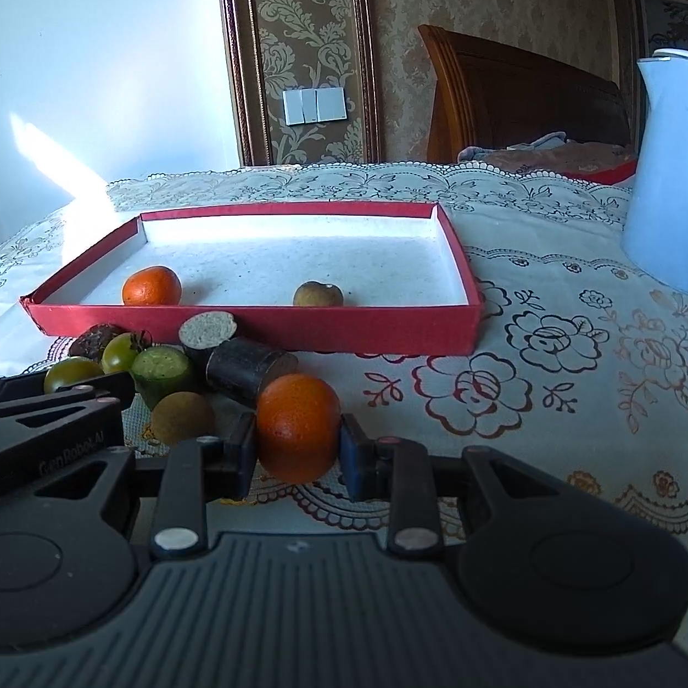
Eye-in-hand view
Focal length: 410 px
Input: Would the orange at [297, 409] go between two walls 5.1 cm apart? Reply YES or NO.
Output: YES
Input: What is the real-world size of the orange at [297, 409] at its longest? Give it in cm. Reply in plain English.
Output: 3.8 cm.
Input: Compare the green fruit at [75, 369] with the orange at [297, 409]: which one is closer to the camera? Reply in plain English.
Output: The orange.
